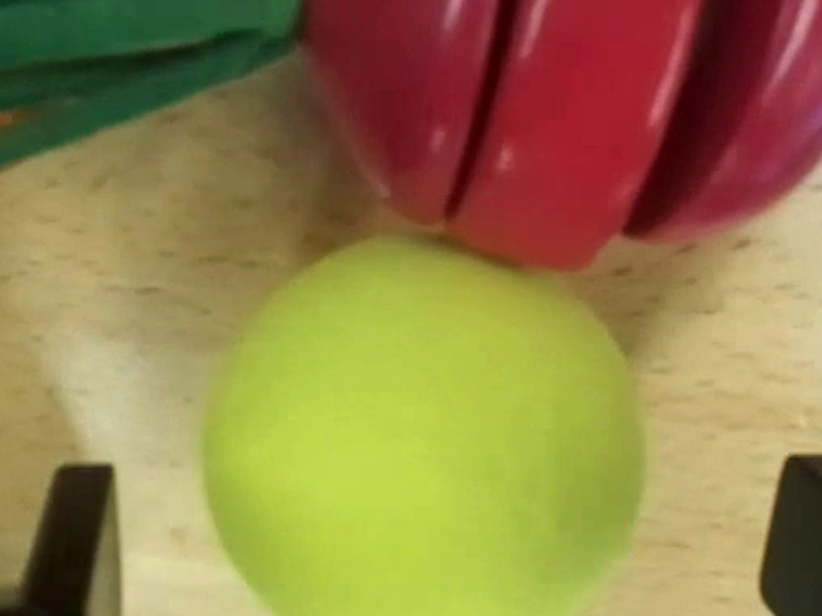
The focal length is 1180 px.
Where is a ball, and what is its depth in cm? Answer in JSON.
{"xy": [426, 424], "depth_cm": 14.0}
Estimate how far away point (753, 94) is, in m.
0.117
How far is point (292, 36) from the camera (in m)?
0.139
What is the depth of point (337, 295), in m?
0.147
